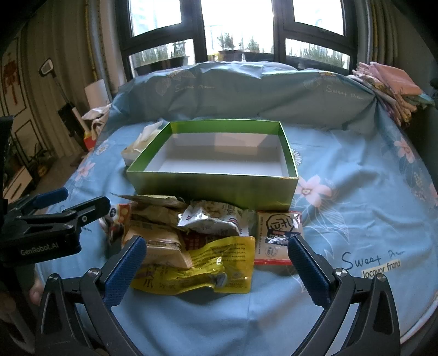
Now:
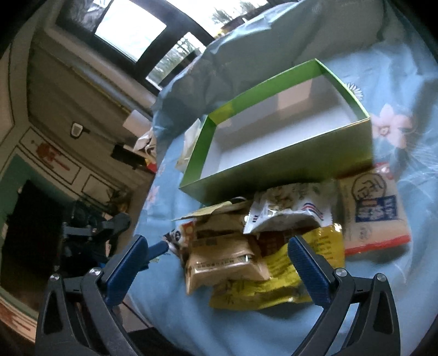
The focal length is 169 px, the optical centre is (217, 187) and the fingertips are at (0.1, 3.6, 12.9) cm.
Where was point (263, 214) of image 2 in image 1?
[196, 216]
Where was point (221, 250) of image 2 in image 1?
[154, 234]
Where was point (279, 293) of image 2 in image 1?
[198, 281]
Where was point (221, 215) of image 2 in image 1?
[160, 207]
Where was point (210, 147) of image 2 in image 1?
[160, 149]
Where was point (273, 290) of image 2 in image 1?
[194, 277]
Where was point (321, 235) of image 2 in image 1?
[239, 241]
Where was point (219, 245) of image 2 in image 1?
[153, 230]
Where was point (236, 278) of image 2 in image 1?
[161, 263]
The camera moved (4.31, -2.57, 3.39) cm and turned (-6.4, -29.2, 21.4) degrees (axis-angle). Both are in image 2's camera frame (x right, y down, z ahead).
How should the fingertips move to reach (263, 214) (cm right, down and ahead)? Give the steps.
In image 1: (196, 216)
Lens distortion: small
With the camera's turn undone = (196, 216) rotated by (6.4, 29.2, -21.4) degrees = (293, 187)
Disparity in x = 293 − 263 = 30 px
Pixels from centre = 293 − 217 = 76 px
Depth = (focal length × move right − pixels from centre × move ahead) ÷ disparity = (169 × 4.31 − 76 × 3.39) ÷ 30 = (728.39 − 257.64) ÷ 30 = 470.75 ÷ 30 = 15.7 cm
Right of the camera ≈ 4.4 cm
Down from the camera ≈ 2.6 cm
From the fingertips = (right, down, depth) − fingertips = (4.4, 2.6, 15.7) − (0.1, 3.6, 12.9) = (4.3, -1.0, 2.8) cm
Would closing now pinch that exact spot? no
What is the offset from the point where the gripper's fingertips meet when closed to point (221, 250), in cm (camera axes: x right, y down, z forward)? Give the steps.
In image 1: (154, 234)
Lens distortion: too large to triangulate
Depth ≈ 16.9 cm
Right of the camera ≈ 0.4 cm
Down from the camera ≈ 6.6 cm
From the fingertips = (right, down, depth) − fingertips = (0.4, 6.6, 16.9) − (0.1, 3.6, 12.9) = (0.3, 3.0, 4.0) cm
Would closing now pinch that exact spot? no
